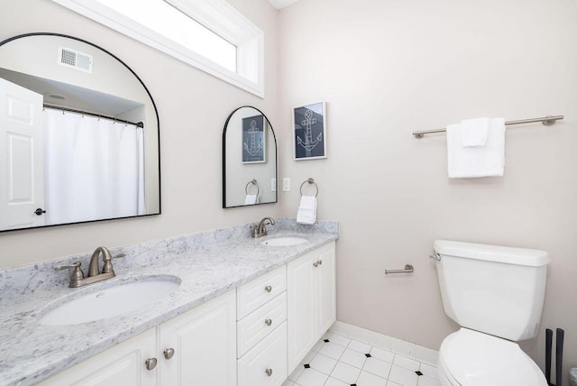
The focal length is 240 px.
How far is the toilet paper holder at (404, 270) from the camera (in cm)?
164.5
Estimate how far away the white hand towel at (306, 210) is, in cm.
193.6
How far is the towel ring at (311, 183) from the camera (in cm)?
200.6
